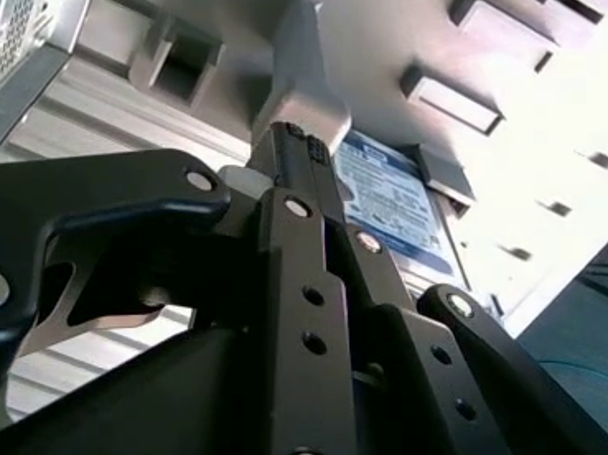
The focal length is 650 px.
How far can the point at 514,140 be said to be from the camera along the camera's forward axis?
15.97 inches

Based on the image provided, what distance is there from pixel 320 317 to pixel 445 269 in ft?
0.723

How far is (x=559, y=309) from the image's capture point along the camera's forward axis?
161.6cm

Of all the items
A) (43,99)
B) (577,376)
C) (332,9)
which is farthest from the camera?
(577,376)

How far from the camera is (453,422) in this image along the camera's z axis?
84 millimetres

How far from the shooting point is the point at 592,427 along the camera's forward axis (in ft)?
0.342

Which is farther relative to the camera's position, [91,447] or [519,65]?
[519,65]

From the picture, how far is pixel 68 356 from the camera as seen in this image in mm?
487

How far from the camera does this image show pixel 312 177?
0.146m

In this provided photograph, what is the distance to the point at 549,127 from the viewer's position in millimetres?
403

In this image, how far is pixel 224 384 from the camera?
83 mm

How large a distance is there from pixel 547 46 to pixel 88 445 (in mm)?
348

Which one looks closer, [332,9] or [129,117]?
[332,9]

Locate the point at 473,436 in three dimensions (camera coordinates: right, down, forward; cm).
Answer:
(2.1, 2.6, 8.3)

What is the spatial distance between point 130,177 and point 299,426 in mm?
53

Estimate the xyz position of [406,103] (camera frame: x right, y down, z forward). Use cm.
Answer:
(5.8, -7.2, 38.0)

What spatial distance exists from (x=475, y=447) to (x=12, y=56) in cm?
27.5

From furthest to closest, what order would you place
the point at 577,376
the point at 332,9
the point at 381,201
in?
the point at 577,376
the point at 332,9
the point at 381,201

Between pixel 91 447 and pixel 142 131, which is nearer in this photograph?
pixel 91 447

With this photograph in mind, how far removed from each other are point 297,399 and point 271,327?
0.49 inches

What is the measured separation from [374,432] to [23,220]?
54mm

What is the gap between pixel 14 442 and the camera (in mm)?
62

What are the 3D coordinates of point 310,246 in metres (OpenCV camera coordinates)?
(0.001, 0.003, 0.110)
